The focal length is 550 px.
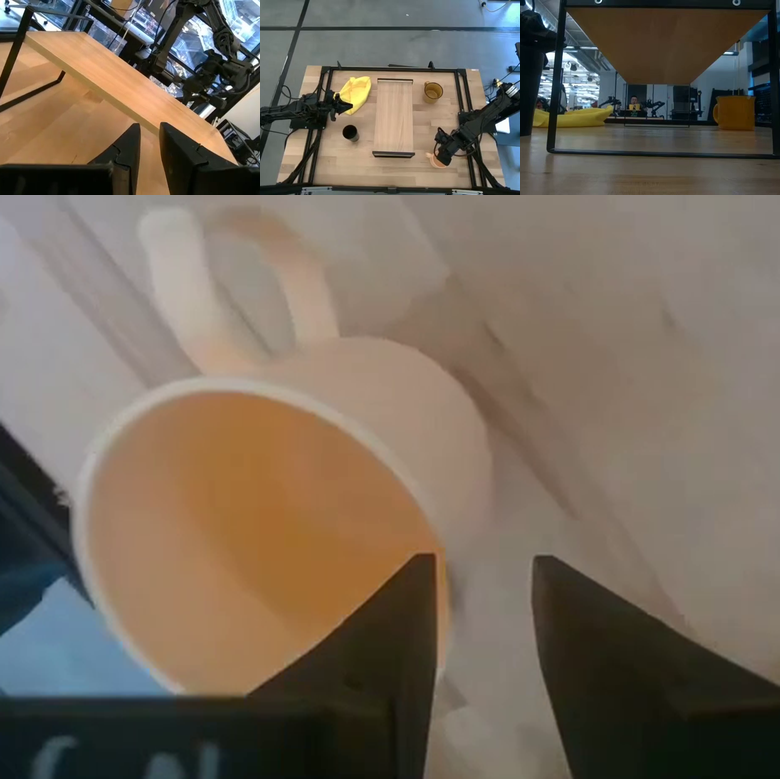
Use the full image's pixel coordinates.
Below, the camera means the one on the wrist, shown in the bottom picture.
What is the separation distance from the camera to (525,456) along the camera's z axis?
0.185 metres

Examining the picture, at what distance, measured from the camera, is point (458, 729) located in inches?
9.50

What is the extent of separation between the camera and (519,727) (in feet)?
0.762

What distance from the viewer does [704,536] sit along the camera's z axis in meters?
0.178

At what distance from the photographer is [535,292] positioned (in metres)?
0.164

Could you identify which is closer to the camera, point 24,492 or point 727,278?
point 727,278

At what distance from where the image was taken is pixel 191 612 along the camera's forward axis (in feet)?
0.482

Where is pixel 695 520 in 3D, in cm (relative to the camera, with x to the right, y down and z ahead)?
(10.4, 1.1, 17.7)

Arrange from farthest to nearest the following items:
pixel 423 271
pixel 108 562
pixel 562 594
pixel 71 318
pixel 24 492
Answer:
pixel 24 492 → pixel 71 318 → pixel 423 271 → pixel 108 562 → pixel 562 594

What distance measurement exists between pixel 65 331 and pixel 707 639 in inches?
10.51

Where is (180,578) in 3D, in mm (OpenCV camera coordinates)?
(-54, 24, 148)

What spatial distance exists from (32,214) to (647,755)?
0.799 ft

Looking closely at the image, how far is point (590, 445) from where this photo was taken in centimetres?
17.7

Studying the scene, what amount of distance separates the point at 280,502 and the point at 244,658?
0.050m

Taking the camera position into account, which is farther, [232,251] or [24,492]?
[24,492]

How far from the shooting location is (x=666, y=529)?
181 mm
